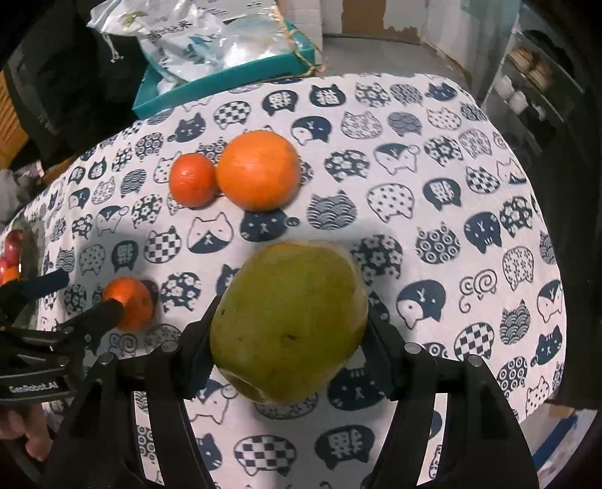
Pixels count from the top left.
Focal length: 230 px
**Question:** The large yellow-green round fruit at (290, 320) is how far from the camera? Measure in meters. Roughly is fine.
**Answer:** 0.07 m.

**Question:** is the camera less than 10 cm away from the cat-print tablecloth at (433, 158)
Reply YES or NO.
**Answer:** NO.

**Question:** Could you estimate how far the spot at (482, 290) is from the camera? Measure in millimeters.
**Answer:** 135 mm.

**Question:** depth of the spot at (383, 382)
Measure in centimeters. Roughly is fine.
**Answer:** 7 cm.

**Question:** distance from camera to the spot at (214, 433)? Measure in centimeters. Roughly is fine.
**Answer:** 12 cm.

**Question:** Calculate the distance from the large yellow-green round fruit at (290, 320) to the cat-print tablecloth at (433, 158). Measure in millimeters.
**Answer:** 207 mm.

